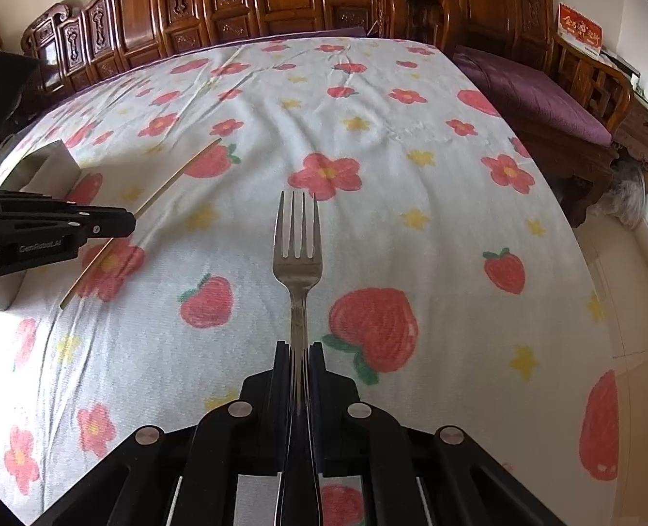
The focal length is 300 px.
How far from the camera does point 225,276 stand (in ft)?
0.574

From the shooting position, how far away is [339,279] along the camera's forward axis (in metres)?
0.171

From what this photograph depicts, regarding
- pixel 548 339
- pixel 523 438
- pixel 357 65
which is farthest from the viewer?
pixel 357 65

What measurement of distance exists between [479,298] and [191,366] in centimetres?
16.9

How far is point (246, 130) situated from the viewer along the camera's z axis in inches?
10.59

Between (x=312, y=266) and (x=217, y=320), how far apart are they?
63 mm

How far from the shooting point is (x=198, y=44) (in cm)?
94.9

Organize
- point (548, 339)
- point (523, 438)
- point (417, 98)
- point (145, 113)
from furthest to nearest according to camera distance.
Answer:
point (145, 113) → point (417, 98) → point (548, 339) → point (523, 438)

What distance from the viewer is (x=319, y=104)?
29.4 cm

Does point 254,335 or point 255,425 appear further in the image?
point 254,335

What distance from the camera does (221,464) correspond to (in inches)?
2.11

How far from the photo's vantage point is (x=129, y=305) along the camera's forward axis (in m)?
0.164

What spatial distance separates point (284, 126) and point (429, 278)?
20.0 centimetres

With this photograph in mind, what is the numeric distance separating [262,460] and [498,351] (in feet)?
0.456

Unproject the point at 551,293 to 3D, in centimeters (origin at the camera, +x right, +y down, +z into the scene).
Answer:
(15.7, 1.8, 16.1)

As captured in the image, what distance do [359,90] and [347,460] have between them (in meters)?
0.360

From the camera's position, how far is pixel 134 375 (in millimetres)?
138

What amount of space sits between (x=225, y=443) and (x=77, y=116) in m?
0.700

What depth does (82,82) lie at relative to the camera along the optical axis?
0.971 m

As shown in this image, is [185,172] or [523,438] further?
[185,172]

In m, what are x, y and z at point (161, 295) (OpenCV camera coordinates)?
(-0.102, 0.020, 0.168)

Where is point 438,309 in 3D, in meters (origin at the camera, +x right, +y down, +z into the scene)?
(0.065, 0.025, 0.159)

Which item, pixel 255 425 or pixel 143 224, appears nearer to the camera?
pixel 255 425
